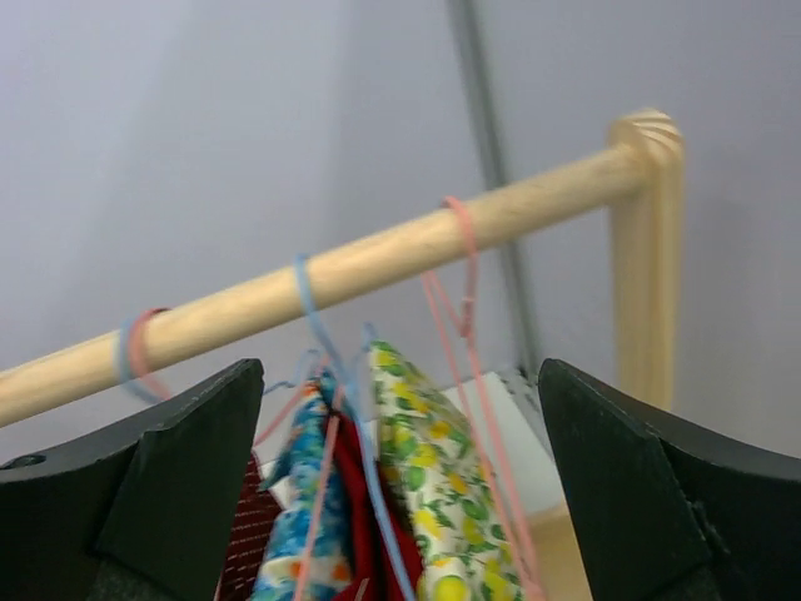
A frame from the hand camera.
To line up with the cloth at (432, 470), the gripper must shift right.
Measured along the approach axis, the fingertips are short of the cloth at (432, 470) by 69 millimetres.
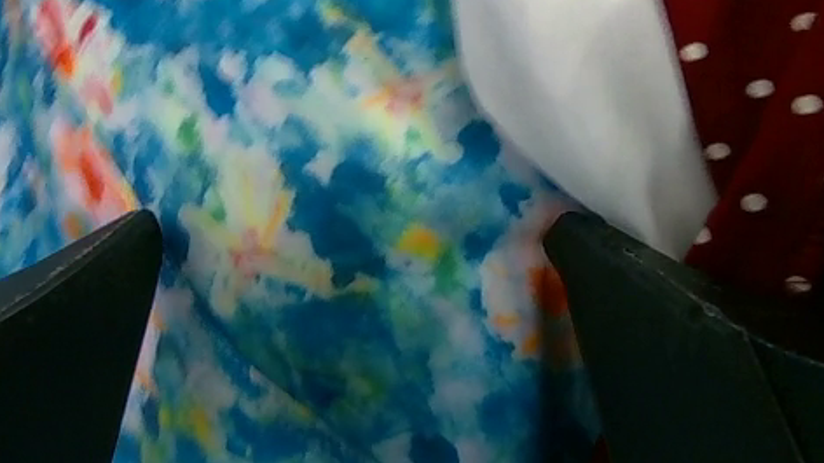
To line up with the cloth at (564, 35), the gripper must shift right.
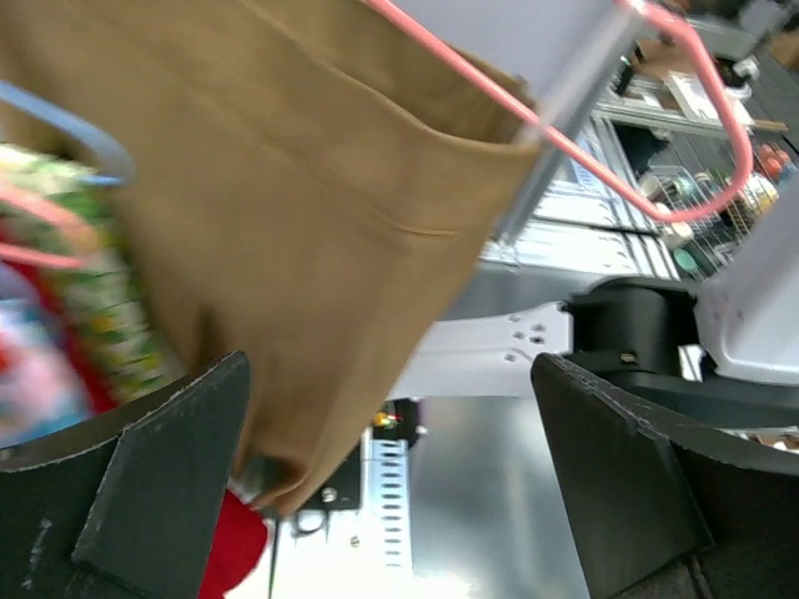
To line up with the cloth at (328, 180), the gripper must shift left.
